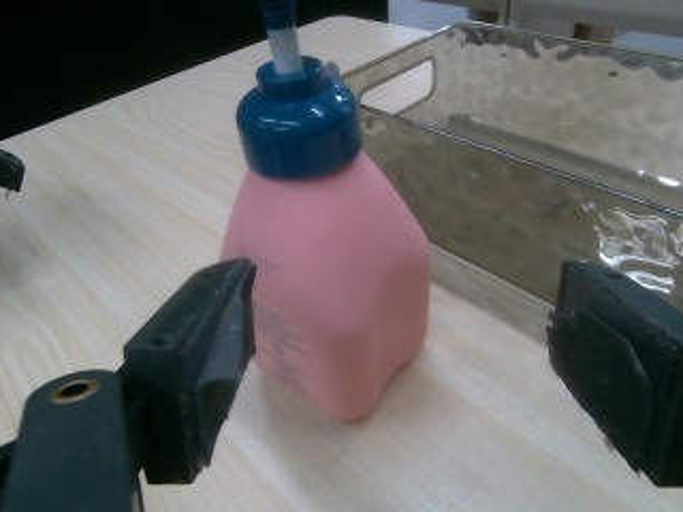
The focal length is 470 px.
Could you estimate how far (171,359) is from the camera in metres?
0.066

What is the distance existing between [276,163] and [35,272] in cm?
24.8

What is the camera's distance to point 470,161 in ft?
0.709

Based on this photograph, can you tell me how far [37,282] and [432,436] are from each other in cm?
25.9

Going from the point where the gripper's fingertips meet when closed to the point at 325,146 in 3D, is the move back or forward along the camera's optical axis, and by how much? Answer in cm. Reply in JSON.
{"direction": "forward", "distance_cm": 2.3}

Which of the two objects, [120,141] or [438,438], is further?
[120,141]

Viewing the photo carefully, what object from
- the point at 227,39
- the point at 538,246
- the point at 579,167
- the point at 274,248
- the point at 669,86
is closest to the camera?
the point at 274,248

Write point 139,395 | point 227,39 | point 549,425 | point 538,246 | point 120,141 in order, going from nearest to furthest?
point 139,395 < point 549,425 < point 538,246 < point 120,141 < point 227,39

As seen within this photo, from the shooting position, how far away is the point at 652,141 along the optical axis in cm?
29.7

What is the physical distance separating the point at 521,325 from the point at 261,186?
0.499 feet

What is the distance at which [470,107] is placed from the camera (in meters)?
0.383

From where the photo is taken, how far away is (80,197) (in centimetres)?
36.9

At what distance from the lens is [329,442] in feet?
0.645

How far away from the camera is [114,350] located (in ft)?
0.814

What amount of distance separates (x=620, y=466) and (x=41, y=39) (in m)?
1.101

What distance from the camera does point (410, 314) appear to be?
19.0cm

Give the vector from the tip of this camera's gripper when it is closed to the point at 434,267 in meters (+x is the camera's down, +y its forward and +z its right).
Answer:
(0.000, 0.153, 0.040)

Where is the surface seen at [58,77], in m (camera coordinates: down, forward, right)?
(-0.355, 0.940, -0.562)

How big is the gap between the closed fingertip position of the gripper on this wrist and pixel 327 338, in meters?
0.054

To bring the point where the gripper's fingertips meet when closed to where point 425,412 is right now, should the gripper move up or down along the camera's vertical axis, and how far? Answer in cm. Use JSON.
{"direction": "down", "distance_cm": 6.2}

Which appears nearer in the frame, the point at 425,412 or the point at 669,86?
the point at 425,412

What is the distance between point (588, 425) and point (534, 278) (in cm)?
7.4

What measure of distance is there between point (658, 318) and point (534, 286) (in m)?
0.173

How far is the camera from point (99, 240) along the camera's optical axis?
0.324m

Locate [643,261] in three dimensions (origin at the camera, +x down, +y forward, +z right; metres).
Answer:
(0.002, 0.181, 0.122)

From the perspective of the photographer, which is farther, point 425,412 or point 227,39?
point 227,39

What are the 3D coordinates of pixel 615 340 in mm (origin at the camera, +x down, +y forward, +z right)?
(14, 76, 46)
